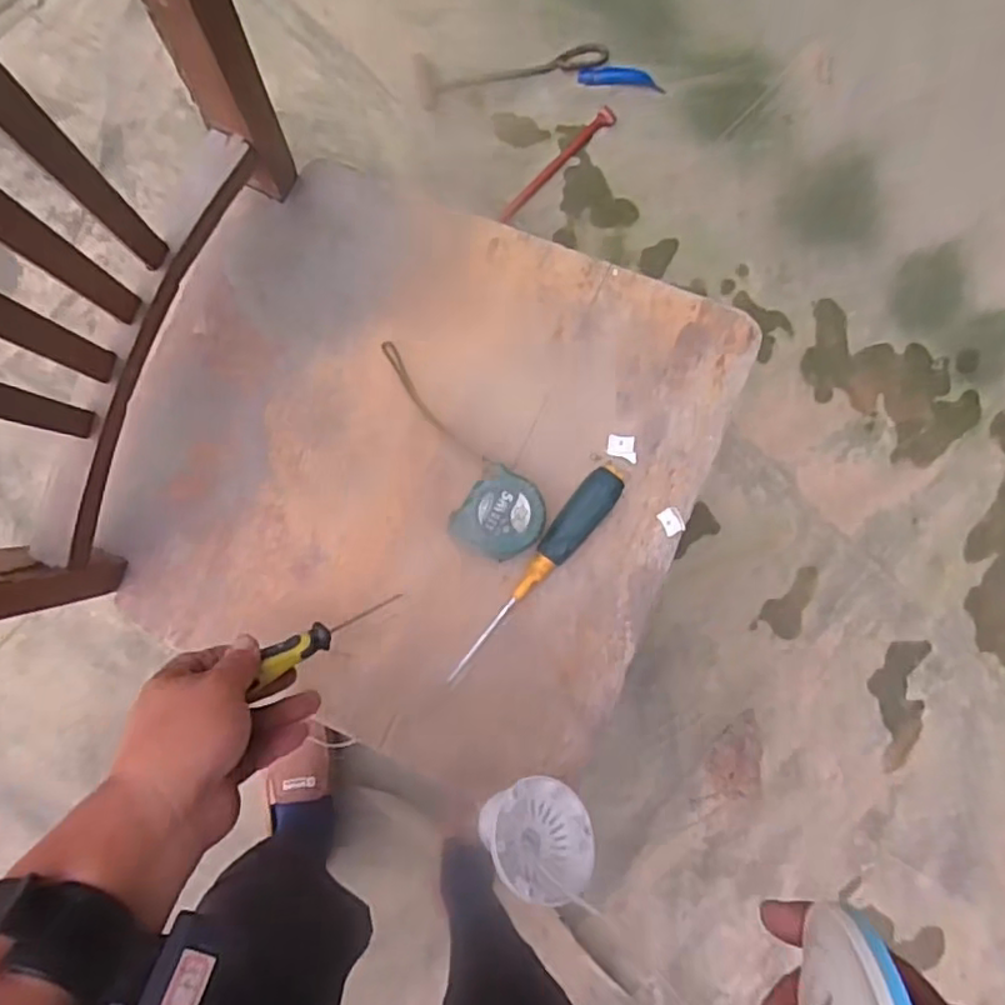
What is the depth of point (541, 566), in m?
0.58
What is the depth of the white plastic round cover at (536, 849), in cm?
54.0
